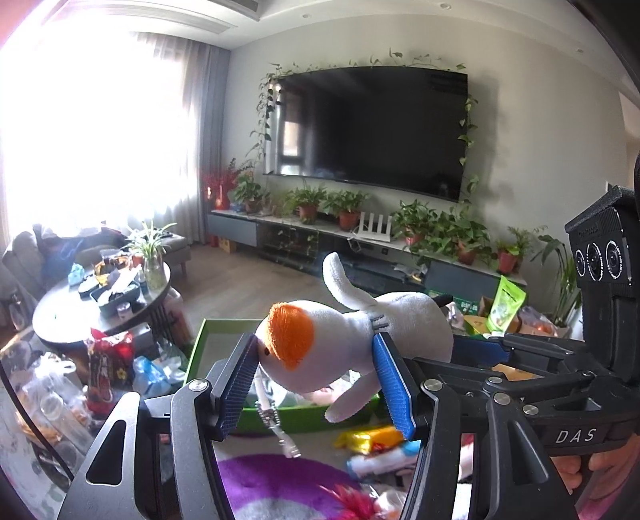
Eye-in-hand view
distance from the big black TV seen at (372, 132) to point (511, 265) is roughly 1.26 metres
The camera depth at the long low cabinet seen at (256, 232) is 2.01 metres.
The distance from the camera to the big black TV seen at (372, 132) is 1.47 metres.
From point (509, 269) to the long low cabinet seen at (256, 232) it is 1.90 metres.
The z-distance from the camera to point (149, 152) is 1.75 metres.
Looking through the camera, point (411, 161) is about 1.42 metres away.
